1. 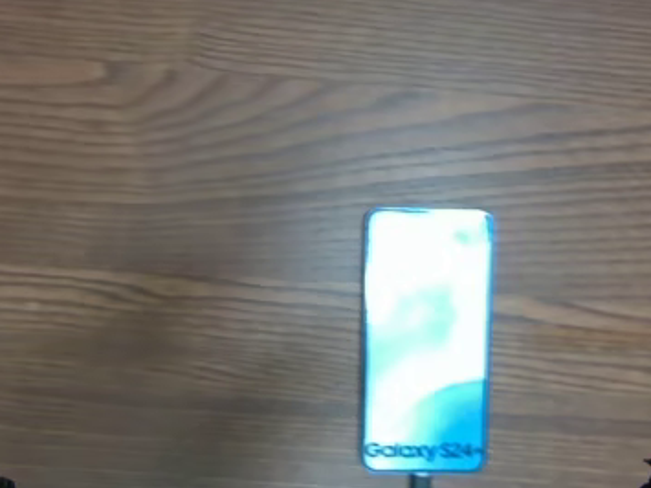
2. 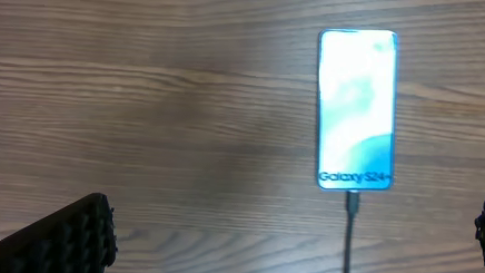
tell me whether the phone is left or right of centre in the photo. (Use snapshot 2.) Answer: right
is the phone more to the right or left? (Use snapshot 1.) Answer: right
